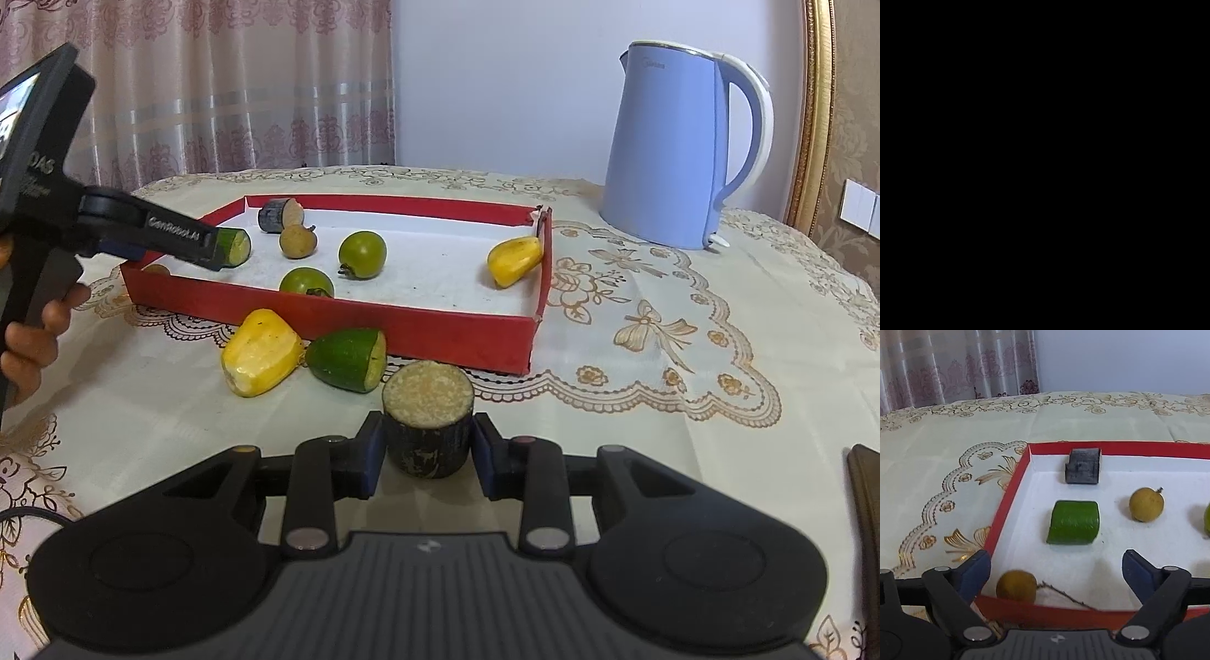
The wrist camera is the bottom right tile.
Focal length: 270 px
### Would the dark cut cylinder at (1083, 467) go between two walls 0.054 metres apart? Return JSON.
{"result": true}

